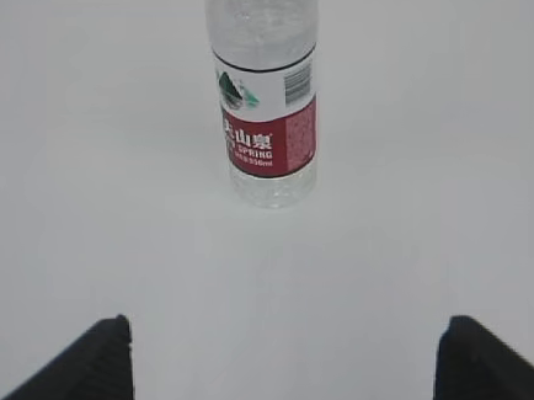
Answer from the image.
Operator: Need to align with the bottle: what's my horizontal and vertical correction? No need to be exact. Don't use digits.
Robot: Four millimetres left and three millimetres up.
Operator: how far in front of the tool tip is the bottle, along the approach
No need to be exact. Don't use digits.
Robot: Two hundred forty millimetres.
